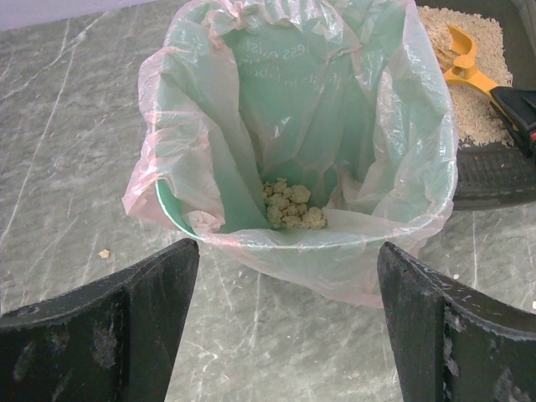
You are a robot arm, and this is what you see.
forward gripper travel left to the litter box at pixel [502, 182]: 22 cm
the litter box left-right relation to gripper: Right
